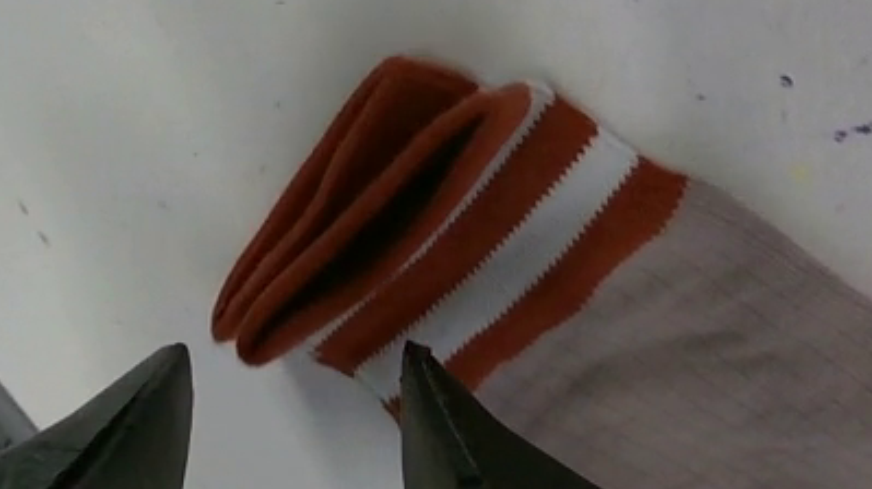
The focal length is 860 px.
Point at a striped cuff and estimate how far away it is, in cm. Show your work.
Pixel: (453, 221)
Endpoints: (306, 164), (550, 326)
Size in the image = √((550 - 306)² + (326 - 164)²) = 293 px
Physical size ≈ 5.4 cm
Depth = focal length × physical size / size in the image = 860 × 5.4 / 293 = 15.8 cm
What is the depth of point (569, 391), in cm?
17.1
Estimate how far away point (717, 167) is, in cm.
14.9
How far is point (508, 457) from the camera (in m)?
0.096
